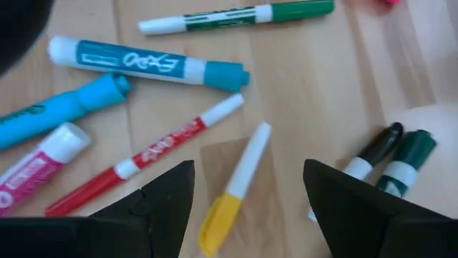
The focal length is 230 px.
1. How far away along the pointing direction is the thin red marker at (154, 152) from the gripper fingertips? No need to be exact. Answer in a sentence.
Only counting the approach direction, the thin red marker at (154, 152) is forward of the fingertip plane by 3 centimetres.
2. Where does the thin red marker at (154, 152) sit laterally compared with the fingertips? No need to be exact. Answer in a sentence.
The side offset from the fingertips to the thin red marker at (154, 152) works out to 6 centimetres left.
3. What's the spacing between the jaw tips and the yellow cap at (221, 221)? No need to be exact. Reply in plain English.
Straight-line range from the fingertips to the yellow cap at (221, 221): 5 centimetres.
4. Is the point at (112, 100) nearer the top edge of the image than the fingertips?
Yes.
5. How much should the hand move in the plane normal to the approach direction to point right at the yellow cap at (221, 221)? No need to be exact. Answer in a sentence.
In the gripper frame, pointing the fingers straight at the yellow cap at (221, 221) calls for a shift of 2 centimetres left and 4 centimetres down.
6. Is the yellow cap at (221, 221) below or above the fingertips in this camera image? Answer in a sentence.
The yellow cap at (221, 221) appears below the fingertips in the camera image.
